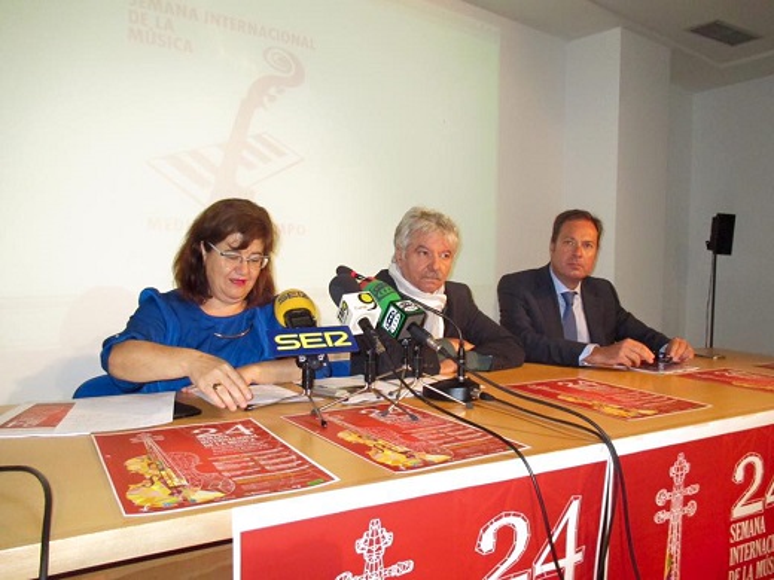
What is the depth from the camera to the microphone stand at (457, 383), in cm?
133.1
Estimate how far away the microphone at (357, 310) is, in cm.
116.3
